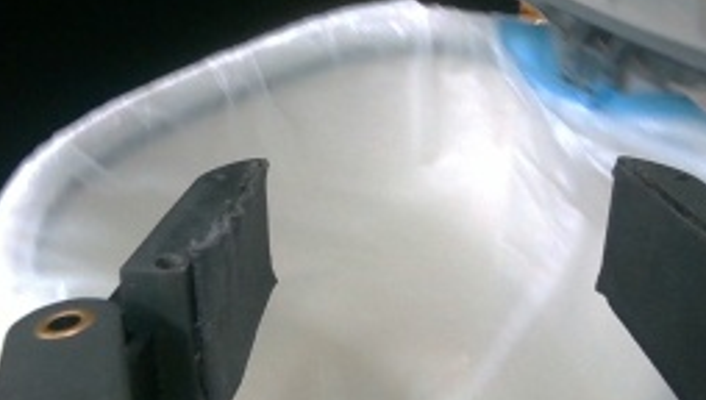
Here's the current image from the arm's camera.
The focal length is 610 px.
Looking at this photo, what's the depth of pixel column 357, row 234 (millimeters)? Number only.
316
Looking at this photo, what's the depth of pixel column 368, row 287 (millimeters)? Number only.
332
Looking at this photo, what's the depth of pixel column 485, row 112 (millimeters)? Number only.
259
Looking at this photo, what's the depth of pixel column 674, row 118 (millimeters)? Number only.
188
Looking at this photo, what's the depth of pixel column 676, row 70 (millimeters)? Number only.
192
Looking at this photo, what's the depth of pixel column 443, row 198 (millimeters)? Number only.
301
